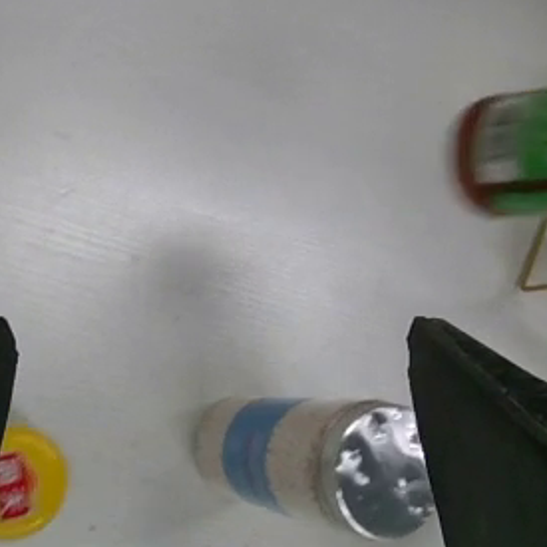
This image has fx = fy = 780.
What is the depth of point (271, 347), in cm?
47.6
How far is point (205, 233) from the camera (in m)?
0.467
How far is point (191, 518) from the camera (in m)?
0.438
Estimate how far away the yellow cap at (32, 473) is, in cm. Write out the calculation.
Real size ≈ 3.0 cm
Endpoints: (16, 538), (42, 434)
Size in pixels = √((42 - 16)² + (538 - 434)²) = 107 px
Depth = focal length × real size / size in pixels = 780 × 3.0 / 107 = 21.9 cm
